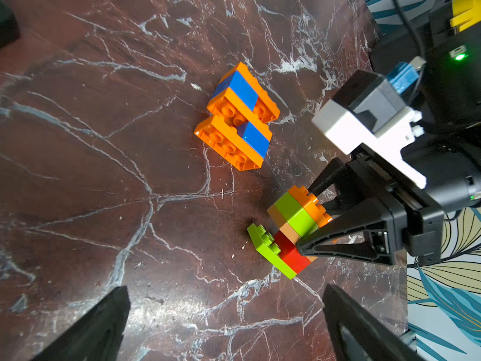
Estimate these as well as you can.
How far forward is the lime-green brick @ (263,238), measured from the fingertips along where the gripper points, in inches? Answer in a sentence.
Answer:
The gripper's remaining advance to be level with the lime-green brick @ (263,238) is 3.6 in.
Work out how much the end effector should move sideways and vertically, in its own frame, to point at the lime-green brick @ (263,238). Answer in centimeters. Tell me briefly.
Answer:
You'd move 3.8 cm right and 5.1 cm down.
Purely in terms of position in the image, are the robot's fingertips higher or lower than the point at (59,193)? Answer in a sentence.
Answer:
In the image, the robot's fingertips appear lower than the point at (59,193).
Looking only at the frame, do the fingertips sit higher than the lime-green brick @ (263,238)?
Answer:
No.
